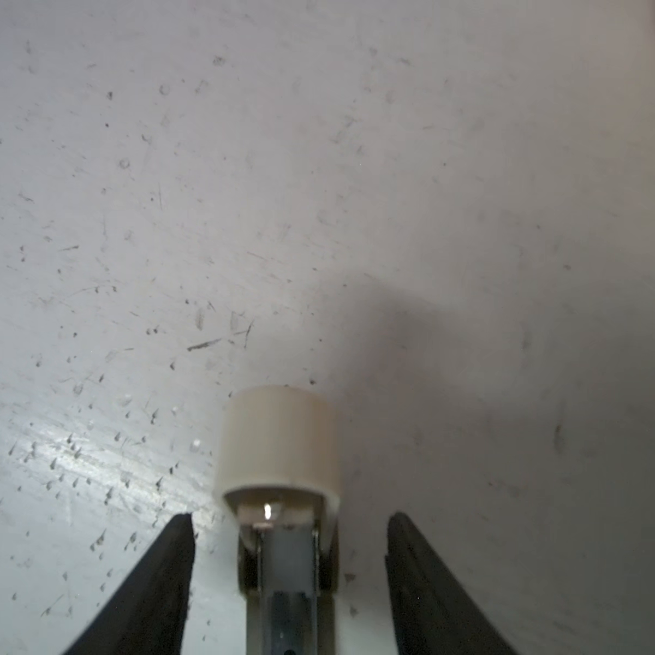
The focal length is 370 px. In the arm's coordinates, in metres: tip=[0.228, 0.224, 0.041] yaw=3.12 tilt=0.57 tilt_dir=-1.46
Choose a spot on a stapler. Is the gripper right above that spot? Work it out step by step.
Stapler: pixel (279, 442)
Going straight down, the gripper lands at: (288, 521)
Offset right in the picture ~ 0.002 m
Offset up in the picture ~ 0.029 m
Picture right, in the arm's axes = (cos(yaw), sin(yaw)) = (cos(3.12), sin(3.12)) = (-1.000, 0.022)
Picture up, in the arm's axes = (-sin(yaw), cos(yaw)) = (-0.022, -1.000)
Move = offset right * picture right + offset up * picture up = 0.002 * (-1.000, 0.022) + 0.029 * (-0.022, -1.000) = (-0.003, -0.029) m
Goal = tip + move = (0.228, 0.224) + (-0.003, -0.029) = (0.225, 0.195) m
Distance to move = sqrt((-0.003)**2 + (-0.029)**2) = 0.029 m
Lined up (within 0.02 m)? 0.029 >= 0.02, so no
